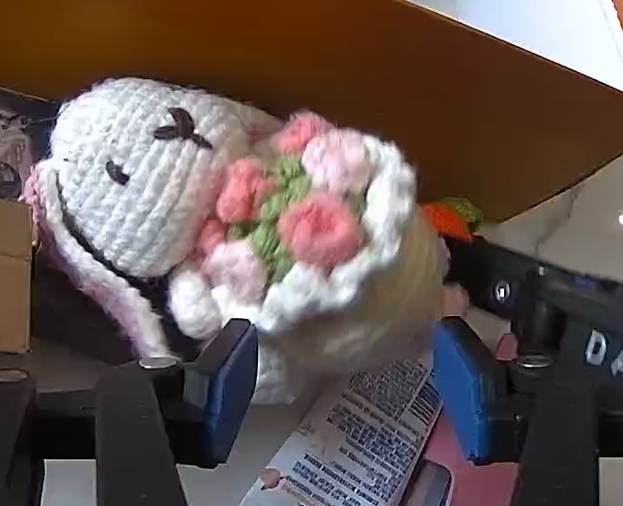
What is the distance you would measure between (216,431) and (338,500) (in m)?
0.16

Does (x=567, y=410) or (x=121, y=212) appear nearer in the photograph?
(x=567, y=410)

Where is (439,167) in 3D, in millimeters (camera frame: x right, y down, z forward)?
(54, -36, 287)

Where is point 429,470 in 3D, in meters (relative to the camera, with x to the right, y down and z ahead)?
(0.045, 0.087, 0.261)

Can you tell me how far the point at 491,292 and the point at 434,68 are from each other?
0.09m

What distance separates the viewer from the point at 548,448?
7.9 cm

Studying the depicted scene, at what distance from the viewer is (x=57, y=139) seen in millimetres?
176

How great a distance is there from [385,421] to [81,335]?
0.12 m

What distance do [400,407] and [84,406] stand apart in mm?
190

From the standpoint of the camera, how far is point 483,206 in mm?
329

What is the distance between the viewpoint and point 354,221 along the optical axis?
144 millimetres

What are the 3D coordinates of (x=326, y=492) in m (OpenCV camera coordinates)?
(0.005, 0.088, 0.242)

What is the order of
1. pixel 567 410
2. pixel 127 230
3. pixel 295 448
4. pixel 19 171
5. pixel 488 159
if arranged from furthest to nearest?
pixel 488 159, pixel 295 448, pixel 19 171, pixel 127 230, pixel 567 410

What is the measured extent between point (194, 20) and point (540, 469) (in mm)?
164

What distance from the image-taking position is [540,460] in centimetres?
7.6

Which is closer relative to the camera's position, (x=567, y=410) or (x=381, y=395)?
(x=567, y=410)

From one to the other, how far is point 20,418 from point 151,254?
8.7 centimetres

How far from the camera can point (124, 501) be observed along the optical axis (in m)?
0.07

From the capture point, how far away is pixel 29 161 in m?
0.21

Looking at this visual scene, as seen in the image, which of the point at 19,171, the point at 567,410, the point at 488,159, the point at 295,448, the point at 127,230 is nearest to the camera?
the point at 567,410

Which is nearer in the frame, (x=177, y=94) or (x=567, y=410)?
(x=567, y=410)

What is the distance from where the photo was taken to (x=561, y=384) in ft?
0.31

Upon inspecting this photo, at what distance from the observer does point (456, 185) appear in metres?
0.30
